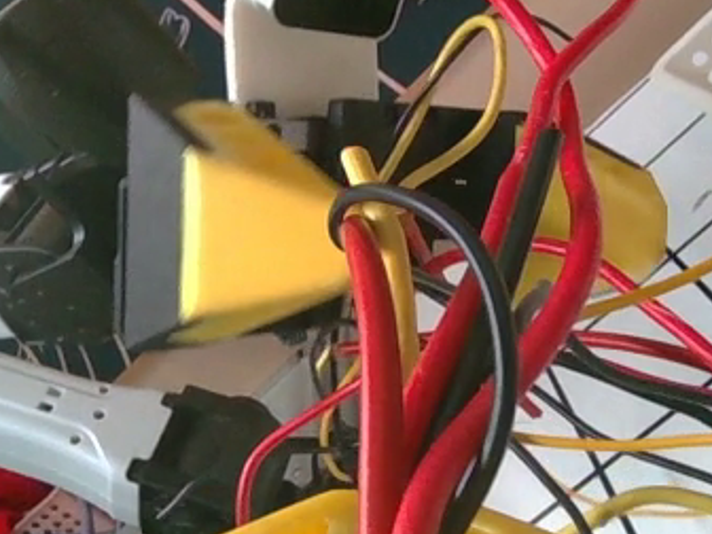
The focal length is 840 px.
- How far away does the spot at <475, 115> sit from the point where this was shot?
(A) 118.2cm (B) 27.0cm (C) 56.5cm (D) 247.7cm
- B
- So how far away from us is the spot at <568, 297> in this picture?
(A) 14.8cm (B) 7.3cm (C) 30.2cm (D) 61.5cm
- B
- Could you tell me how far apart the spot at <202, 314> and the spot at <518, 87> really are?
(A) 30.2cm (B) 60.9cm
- B
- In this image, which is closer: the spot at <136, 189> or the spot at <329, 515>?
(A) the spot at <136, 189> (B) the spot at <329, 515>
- B
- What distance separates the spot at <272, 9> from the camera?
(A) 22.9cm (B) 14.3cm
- A
